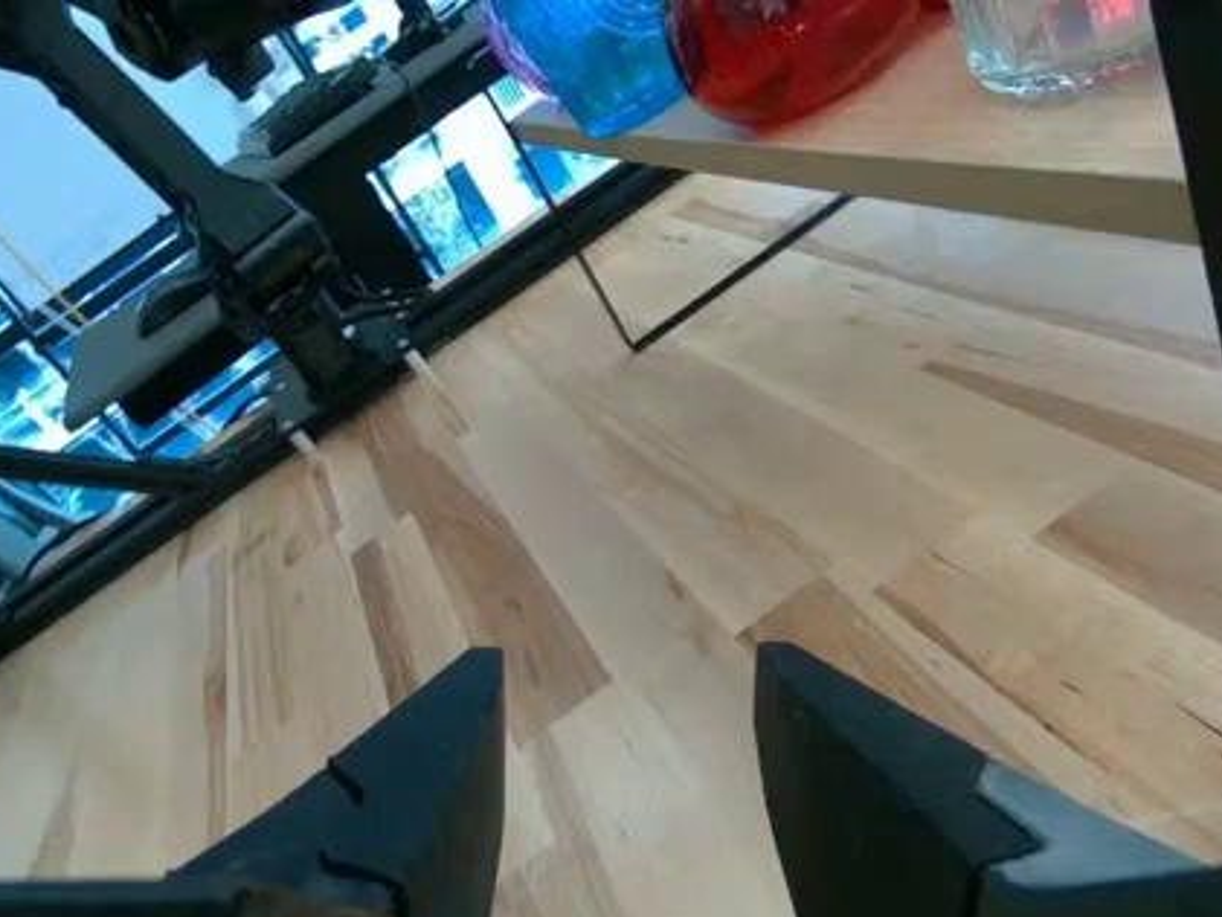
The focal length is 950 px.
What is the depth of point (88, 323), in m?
3.053
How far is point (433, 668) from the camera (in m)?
0.419
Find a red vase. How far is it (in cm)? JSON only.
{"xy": [773, 56], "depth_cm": 23.9}
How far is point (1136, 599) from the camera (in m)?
0.263
